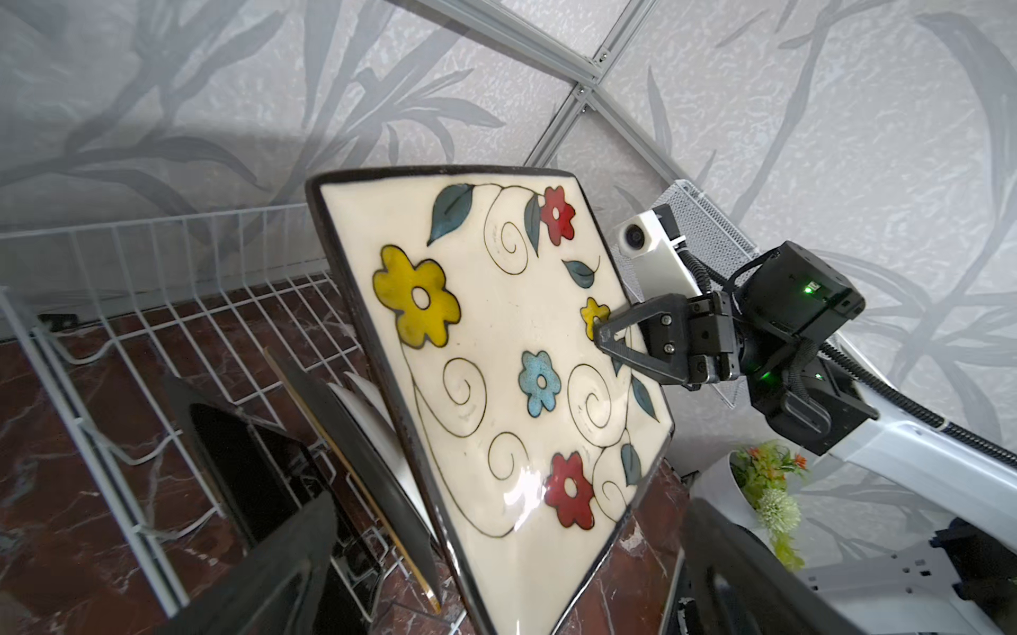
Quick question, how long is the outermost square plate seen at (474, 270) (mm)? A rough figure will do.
215mm.
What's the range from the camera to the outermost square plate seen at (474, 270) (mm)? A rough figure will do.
195mm.
